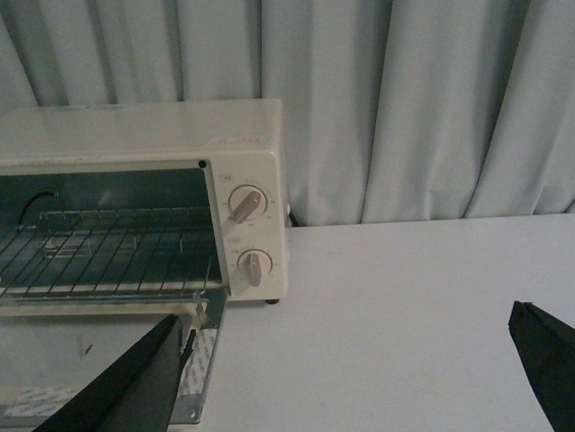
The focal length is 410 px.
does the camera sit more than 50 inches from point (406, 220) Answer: No.
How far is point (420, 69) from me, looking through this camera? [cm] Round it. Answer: It's roughly 51 centimetres from the lens.
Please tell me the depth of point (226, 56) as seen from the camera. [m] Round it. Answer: Roughly 0.51 metres.
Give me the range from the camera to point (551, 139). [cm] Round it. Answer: Approximately 56 centimetres.
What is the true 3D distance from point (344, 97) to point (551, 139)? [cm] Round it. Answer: approx 30 centimetres
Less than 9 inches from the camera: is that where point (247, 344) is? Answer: No.
